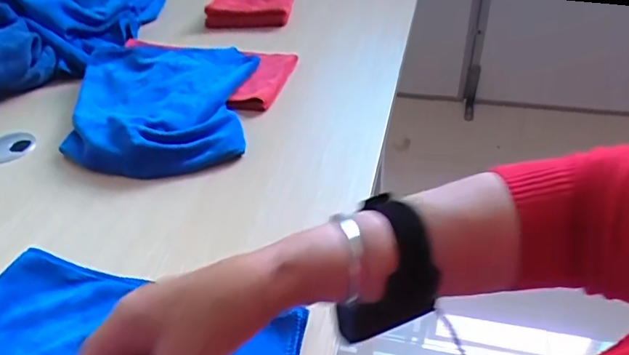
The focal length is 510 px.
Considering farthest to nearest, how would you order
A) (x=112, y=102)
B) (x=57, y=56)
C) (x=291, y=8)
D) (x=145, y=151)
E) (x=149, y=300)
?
(x=291, y=8) → (x=57, y=56) → (x=112, y=102) → (x=145, y=151) → (x=149, y=300)

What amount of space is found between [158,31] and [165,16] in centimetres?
5.0

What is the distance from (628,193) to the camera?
0.277m

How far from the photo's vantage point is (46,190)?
25.16 inches

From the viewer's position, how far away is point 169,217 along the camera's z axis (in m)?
0.593

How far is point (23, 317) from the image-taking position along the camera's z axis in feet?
1.542

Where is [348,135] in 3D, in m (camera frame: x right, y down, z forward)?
(0.078, -0.096, 1.177)

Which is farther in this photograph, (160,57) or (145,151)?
(160,57)

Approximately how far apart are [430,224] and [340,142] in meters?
0.846

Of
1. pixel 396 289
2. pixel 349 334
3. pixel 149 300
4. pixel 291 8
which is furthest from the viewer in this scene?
pixel 291 8

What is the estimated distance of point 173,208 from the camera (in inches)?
23.80

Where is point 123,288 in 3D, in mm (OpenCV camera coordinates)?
(-184, 106, 490)

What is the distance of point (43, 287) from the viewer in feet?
1.613

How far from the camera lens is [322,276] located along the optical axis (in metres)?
0.283

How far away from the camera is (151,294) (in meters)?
0.269

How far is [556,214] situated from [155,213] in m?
0.427

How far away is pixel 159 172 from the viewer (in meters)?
0.638

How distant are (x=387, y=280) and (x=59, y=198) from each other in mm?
477

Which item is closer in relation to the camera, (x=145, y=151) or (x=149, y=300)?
(x=149, y=300)

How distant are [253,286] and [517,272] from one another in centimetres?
17.7

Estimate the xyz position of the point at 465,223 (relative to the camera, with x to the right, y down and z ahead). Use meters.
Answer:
(0.091, 0.028, 0.306)

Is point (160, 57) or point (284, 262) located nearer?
point (284, 262)

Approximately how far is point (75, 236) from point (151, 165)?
12.5 centimetres
